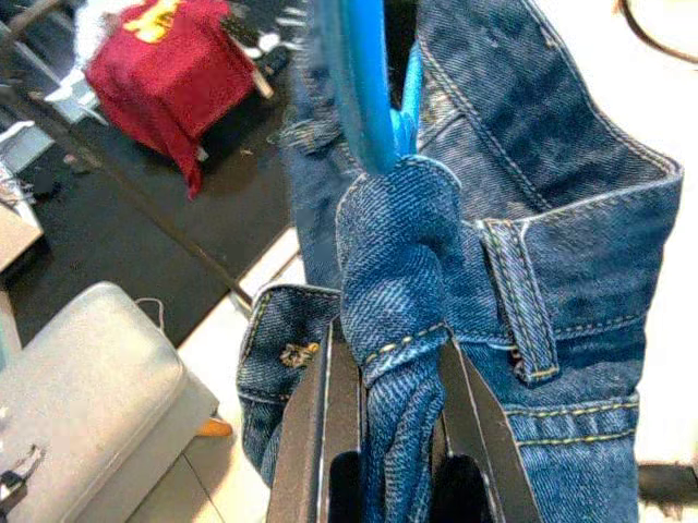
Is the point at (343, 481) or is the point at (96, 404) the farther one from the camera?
the point at (96, 404)

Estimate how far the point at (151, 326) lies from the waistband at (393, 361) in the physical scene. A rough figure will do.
approx. 41 inches

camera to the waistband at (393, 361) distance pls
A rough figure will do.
approx. 3 inches

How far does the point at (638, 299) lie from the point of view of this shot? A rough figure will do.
approx. 5 inches

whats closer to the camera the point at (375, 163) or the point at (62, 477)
the point at (375, 163)

